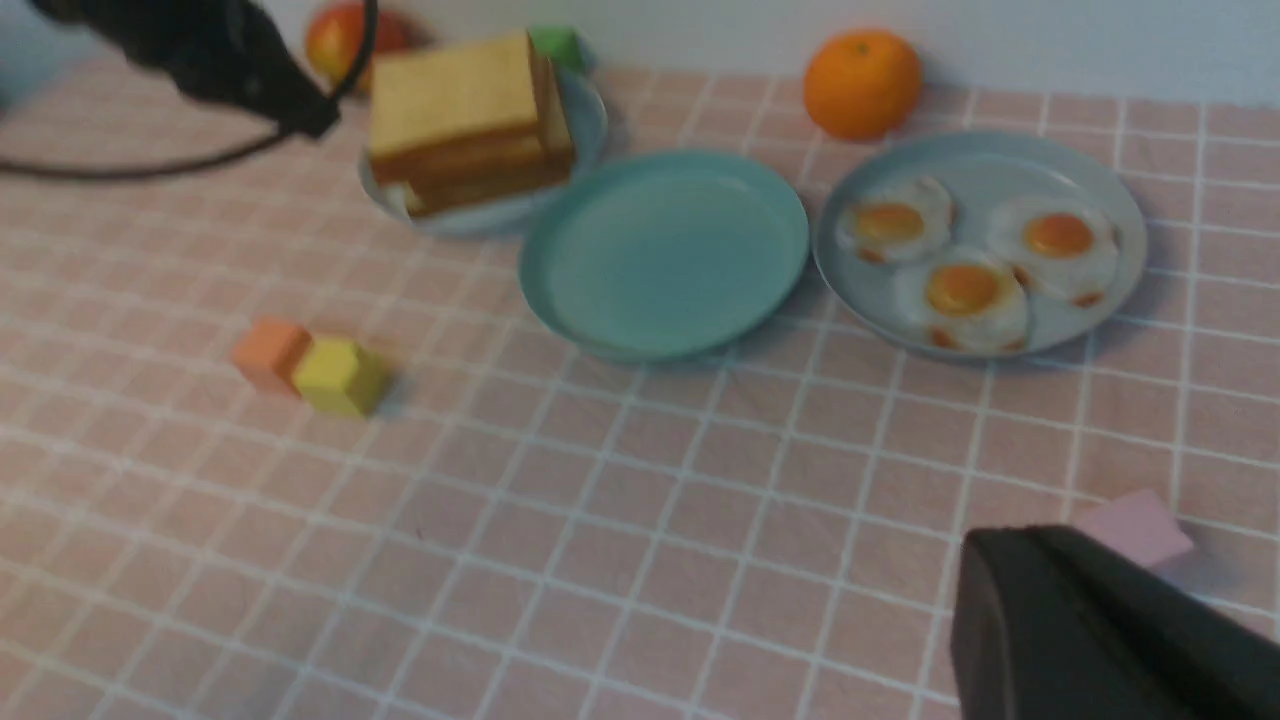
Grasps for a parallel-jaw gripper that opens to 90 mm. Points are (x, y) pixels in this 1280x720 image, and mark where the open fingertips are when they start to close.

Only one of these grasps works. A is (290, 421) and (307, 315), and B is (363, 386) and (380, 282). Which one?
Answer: A

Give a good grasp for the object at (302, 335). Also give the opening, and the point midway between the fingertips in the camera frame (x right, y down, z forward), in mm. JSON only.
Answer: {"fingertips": [[279, 428], [338, 329]], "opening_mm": 77, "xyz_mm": [-218, 0, 566]}

